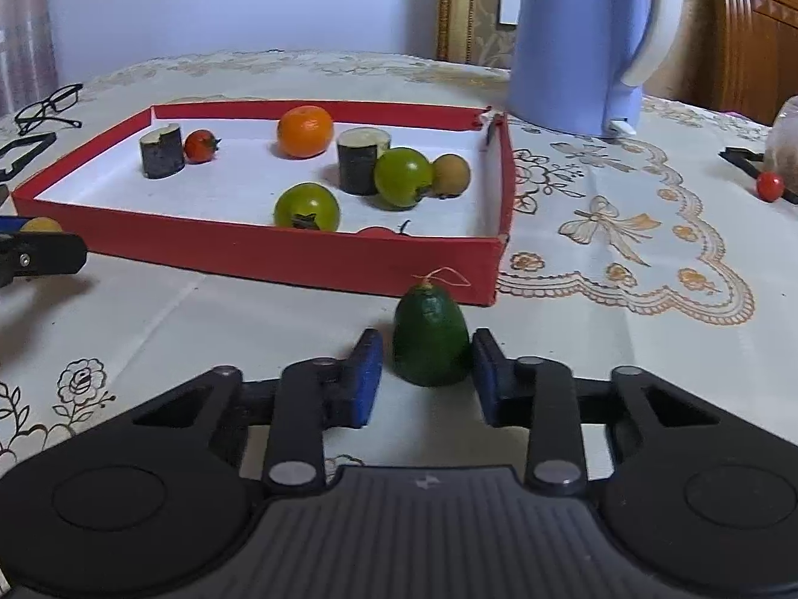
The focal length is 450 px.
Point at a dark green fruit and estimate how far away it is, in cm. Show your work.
Position in the image: (431, 342)
Edges: (393, 328), (467, 328)
Size in pixels = 467 - 393 = 74 px
Actual size ≈ 2.4 cm
Depth = focal length · actual size / size in pixels = 450 · 2.4 / 74 = 14.6 cm
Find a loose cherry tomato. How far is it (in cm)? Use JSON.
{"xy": [770, 186], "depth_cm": 31.4}
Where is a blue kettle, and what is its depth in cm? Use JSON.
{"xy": [588, 23], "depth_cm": 37.0}
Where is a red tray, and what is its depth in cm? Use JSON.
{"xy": [250, 246], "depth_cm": 19.1}
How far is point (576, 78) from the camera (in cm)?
39.6
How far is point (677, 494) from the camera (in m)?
0.046
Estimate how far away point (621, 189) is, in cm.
31.0
